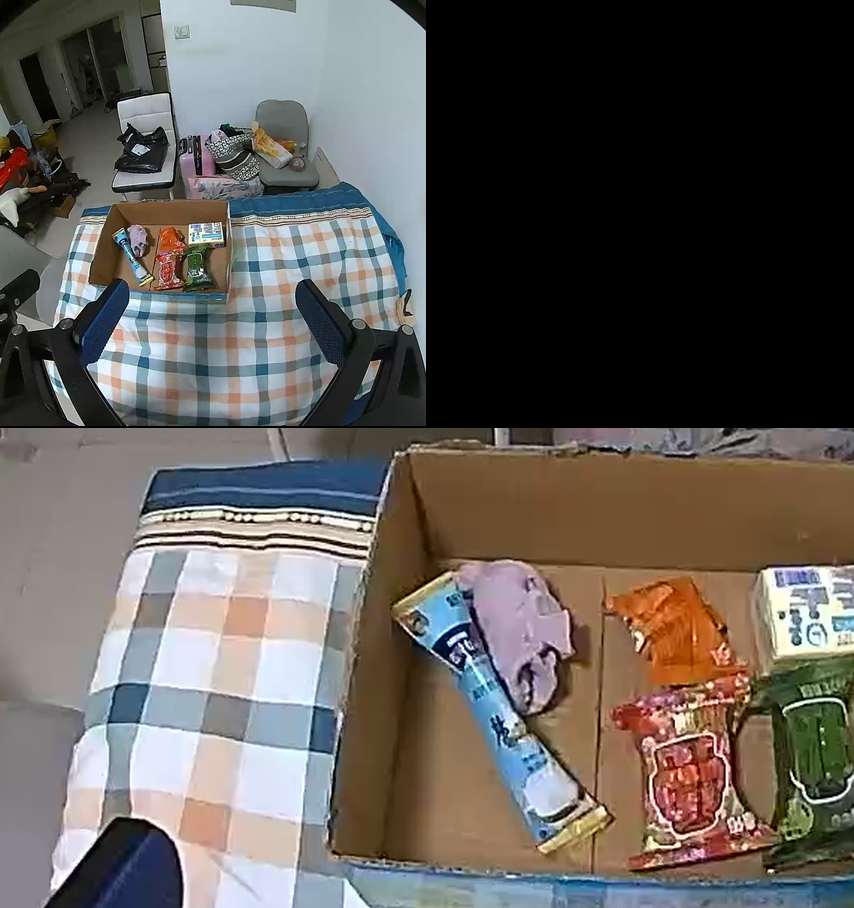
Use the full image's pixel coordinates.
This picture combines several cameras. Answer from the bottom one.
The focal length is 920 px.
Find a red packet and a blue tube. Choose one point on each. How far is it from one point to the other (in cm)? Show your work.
Red packet: at (687, 778), depth ≈ 50.3 cm
Blue tube: at (497, 719), depth ≈ 51.3 cm
Offset across the image ≈ 11.2 cm
Depth offset = 51.3 - 50.3 = 1.0 cm
Straight-line distance = √(offset across the image² + depth offset²) = √(11.2² + 1.0²) = 11.2 cm
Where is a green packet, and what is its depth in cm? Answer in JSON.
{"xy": [818, 763], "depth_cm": 48.5}
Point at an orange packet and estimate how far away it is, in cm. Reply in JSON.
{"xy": [676, 630], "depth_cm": 53.2}
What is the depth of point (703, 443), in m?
1.343
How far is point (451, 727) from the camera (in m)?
0.553
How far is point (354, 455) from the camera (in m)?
1.678
